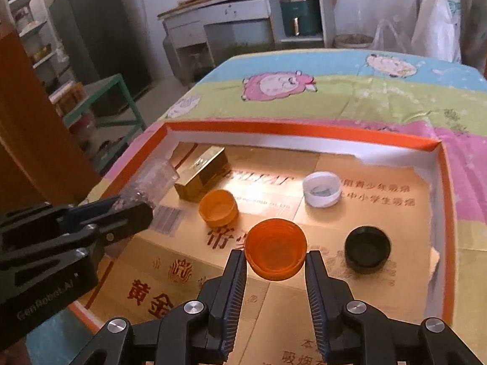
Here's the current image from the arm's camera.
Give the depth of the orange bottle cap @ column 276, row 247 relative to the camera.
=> Approximately 12.3 cm
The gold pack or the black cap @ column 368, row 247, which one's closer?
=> The black cap
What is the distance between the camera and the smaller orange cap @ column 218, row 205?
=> Approximately 20.2 cm
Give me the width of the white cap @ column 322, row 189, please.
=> Approximately 3.0 cm
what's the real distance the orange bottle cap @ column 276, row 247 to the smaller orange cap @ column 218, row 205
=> Approximately 9.3 cm
